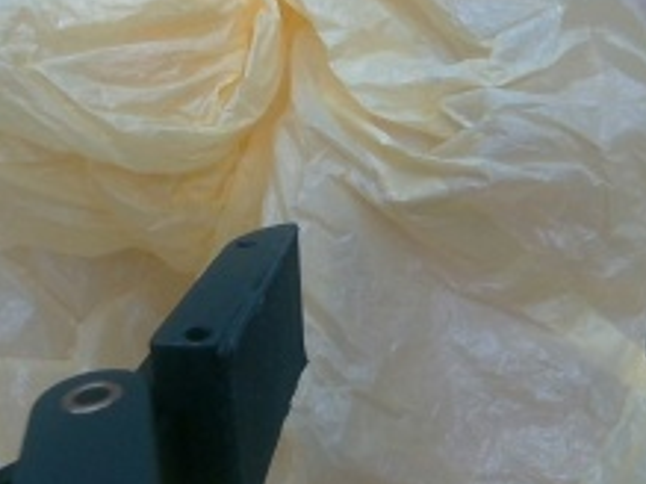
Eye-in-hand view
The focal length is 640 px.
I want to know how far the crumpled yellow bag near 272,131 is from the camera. The depth of the crumpled yellow bag near 272,131 is 14.9 cm.
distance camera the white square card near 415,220 I can't spot any white square card.
